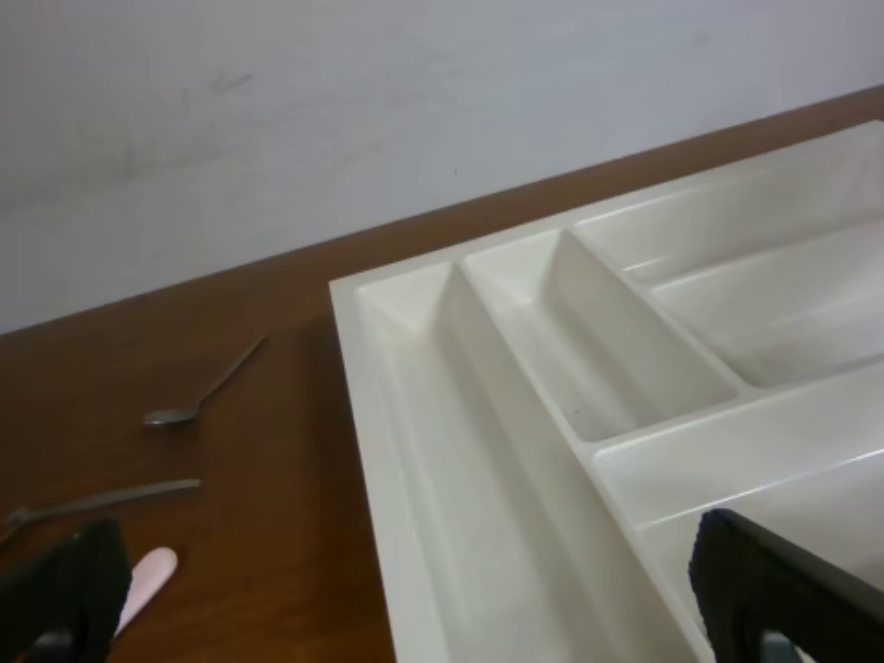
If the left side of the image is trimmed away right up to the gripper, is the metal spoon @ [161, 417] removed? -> Yes.
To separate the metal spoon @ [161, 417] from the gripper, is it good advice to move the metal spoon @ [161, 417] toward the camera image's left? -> Yes.
